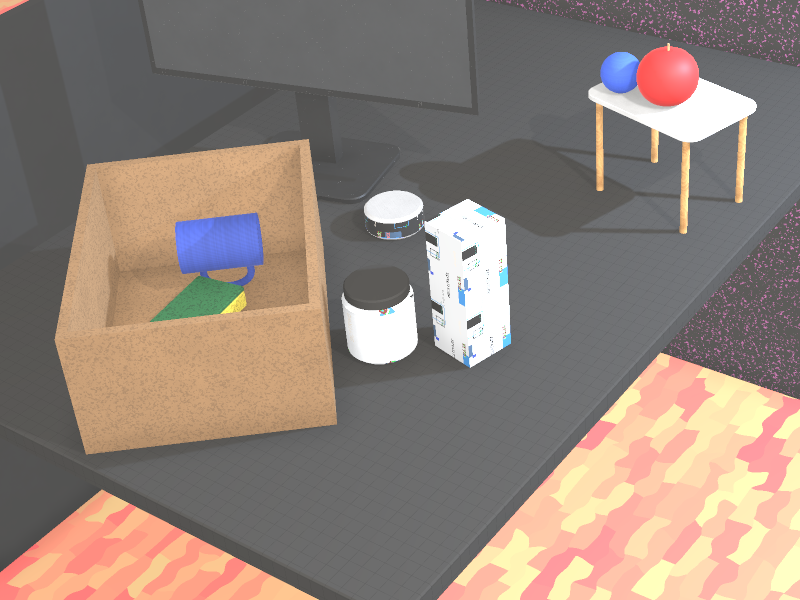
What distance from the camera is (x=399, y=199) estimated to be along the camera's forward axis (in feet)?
6.810

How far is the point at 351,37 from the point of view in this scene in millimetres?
2072

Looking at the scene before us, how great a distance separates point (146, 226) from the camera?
2.004 metres

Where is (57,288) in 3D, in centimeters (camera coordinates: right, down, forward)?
(-47.7, -1.6, 202.5)

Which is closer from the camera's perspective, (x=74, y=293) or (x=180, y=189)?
(x=74, y=293)

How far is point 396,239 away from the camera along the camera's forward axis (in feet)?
6.733

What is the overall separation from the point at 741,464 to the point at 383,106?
0.913 meters

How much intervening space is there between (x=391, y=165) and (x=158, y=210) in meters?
0.397

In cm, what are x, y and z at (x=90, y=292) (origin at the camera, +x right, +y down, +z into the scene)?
(-38.4, -0.9, 180.6)

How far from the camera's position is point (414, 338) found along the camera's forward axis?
1826 mm

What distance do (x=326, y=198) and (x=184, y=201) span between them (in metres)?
0.250

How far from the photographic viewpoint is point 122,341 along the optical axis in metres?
1.638

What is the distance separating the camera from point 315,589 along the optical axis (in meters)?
1.536

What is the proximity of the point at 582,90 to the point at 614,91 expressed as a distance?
37.0 cm

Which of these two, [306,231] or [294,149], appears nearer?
[306,231]

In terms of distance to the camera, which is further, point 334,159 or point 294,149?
point 334,159

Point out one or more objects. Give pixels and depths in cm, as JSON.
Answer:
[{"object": "box", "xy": [468, 281], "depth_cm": 173.0}, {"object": "jar", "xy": [379, 314], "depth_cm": 177.2}]

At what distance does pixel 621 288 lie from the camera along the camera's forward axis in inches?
75.27
